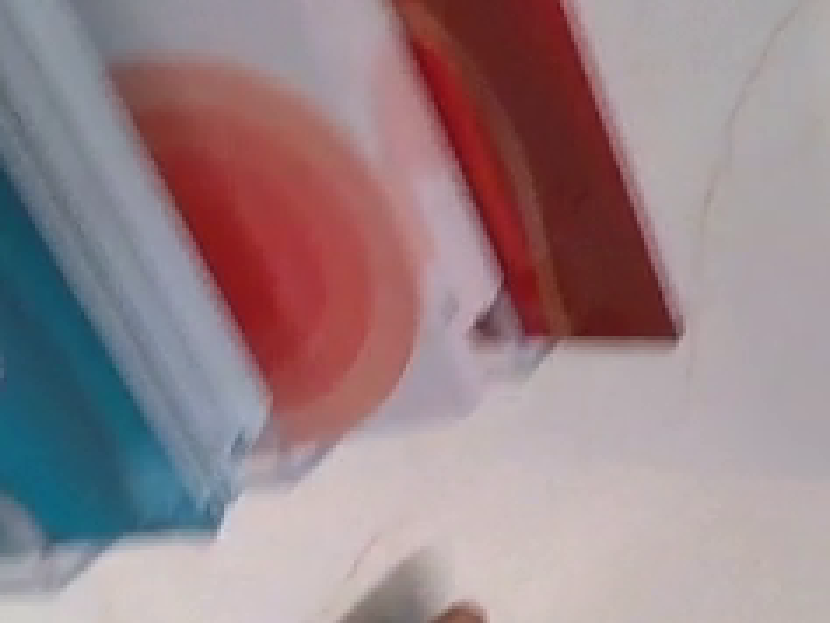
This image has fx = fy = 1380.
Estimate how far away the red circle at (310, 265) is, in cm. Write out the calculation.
True size ~ 4.6 cm
Opposite edges: (219, 64), (375, 408)
Apparent size = sqrt((375 - 219)**2 + (408 - 64)**2) = 378 px
Distance from the camera = focal length * true size / apparent size = 1380 * 4.6 / 378 = 16.8 cm
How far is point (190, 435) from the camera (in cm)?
16.3
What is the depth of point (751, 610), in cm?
42.2
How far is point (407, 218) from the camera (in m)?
0.160
